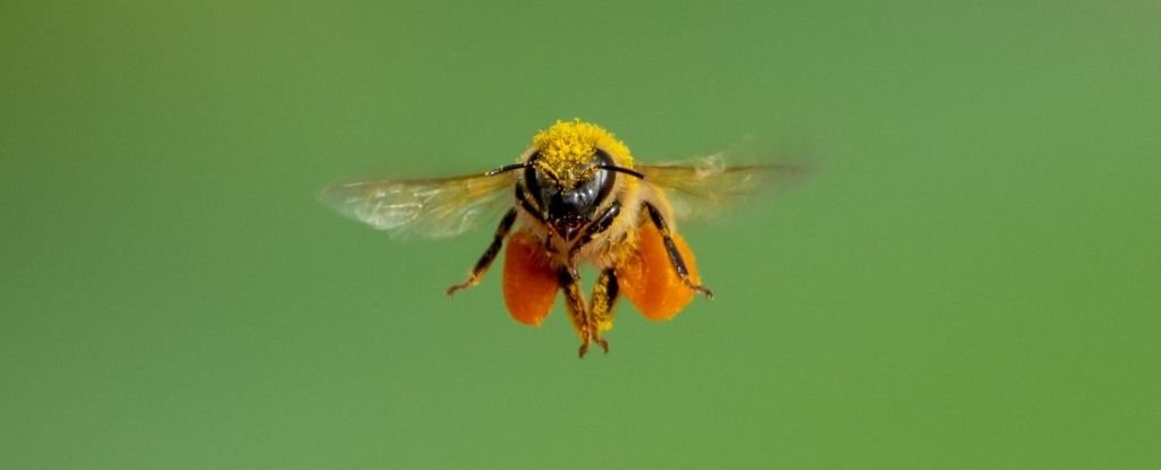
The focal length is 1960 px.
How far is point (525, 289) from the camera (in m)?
0.077
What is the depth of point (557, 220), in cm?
7.4
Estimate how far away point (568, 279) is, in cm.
7.7
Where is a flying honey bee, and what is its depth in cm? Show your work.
Location: (570, 224)
Edge pixels: (323, 196), (796, 172)
Apparent span = √((796 - 323)² + (196 - 172)²) = 474 px
Real span ≈ 1.9 cm
Distance = focal length × real span / apparent span = 1960 × 1.9 / 474 = 7.9 cm
